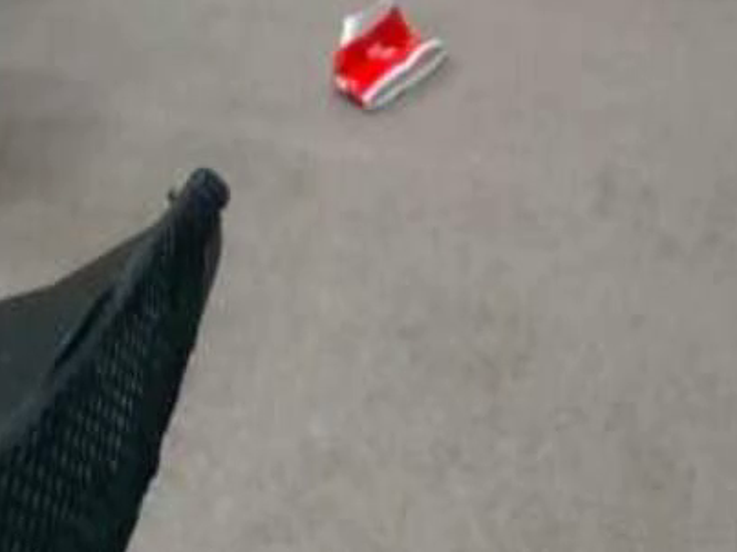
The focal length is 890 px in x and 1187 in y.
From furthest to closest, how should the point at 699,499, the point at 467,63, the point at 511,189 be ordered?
the point at 467,63 → the point at 511,189 → the point at 699,499

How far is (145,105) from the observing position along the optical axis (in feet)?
3.410

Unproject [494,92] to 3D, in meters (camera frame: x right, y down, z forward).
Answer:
(0.152, -0.163, 1.062)

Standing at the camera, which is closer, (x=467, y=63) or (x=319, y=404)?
(x=319, y=404)

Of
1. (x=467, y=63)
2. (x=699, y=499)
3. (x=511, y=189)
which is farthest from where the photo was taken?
(x=467, y=63)

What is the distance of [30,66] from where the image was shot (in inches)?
43.75

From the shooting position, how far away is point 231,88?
1.071 m

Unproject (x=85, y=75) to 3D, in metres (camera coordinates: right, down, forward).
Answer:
(-0.313, -0.171, 1.095)

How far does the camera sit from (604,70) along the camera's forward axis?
1.107 meters

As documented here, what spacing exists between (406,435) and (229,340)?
165 millimetres

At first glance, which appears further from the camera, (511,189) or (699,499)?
(511,189)

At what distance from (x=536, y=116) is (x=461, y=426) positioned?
438 millimetres

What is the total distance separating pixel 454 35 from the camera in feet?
3.881

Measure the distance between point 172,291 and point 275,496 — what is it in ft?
1.698

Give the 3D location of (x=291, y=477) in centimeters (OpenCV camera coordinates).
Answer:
(-4.8, 10.1, 62.5)

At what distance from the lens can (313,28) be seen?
1201 mm

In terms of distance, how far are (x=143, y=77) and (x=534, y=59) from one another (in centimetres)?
46.7

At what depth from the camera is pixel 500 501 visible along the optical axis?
0.599m

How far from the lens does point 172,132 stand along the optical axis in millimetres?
994

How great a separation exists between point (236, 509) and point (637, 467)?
0.270 meters

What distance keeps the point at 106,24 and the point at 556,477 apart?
0.821 m

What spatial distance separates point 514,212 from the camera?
86.5cm
